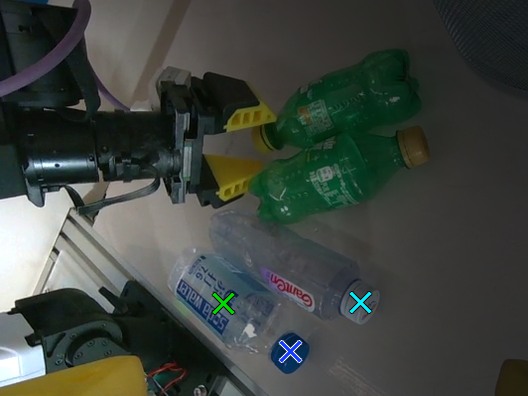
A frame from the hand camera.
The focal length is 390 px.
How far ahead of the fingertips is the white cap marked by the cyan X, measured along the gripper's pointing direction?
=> 7.0 inches
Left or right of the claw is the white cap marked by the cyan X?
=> right
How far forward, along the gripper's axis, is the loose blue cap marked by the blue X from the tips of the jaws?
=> 7.1 inches
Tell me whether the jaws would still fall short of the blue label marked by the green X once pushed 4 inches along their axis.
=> yes
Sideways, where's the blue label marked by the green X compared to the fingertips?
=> 3.4 inches left
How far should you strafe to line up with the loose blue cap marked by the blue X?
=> 1.0 inches left
